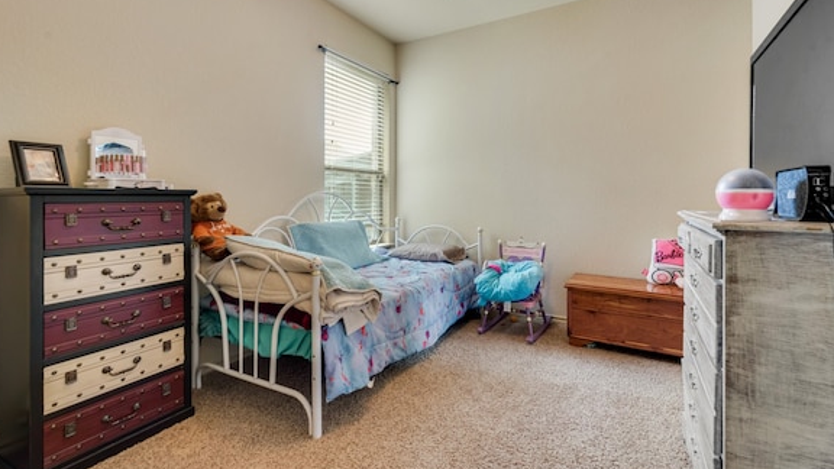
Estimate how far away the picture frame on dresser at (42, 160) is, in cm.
155.9
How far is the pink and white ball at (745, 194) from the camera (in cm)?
103.2
